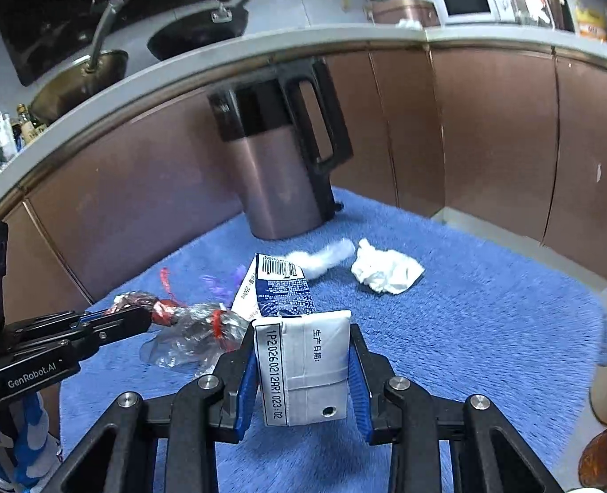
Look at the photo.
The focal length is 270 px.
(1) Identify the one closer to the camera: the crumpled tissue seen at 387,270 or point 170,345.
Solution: Pretty sure it's point 170,345.
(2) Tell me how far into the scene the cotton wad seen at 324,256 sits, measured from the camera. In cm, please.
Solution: Around 29.7 centimetres.
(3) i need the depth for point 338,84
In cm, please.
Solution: The depth is 58.4 centimetres.
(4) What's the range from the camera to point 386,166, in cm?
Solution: 75.8 centimetres from the camera.
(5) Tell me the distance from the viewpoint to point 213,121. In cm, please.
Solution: Maybe 46.6 centimetres.
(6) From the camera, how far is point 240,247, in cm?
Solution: Looks like 42.6 centimetres.
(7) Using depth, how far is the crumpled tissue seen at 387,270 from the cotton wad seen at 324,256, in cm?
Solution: Close to 7.0 centimetres.
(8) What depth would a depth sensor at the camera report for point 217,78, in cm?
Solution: I'd say 43.5 centimetres.
